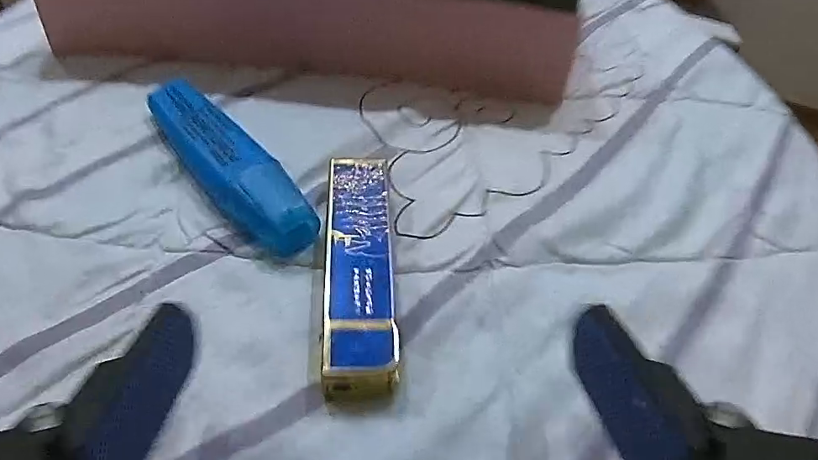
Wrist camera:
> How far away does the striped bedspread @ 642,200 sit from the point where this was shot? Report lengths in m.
about 0.174 metres
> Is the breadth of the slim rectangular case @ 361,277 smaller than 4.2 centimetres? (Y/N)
Y
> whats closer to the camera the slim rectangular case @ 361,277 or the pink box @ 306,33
the slim rectangular case
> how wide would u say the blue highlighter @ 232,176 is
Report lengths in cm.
about 2.6 centimetres
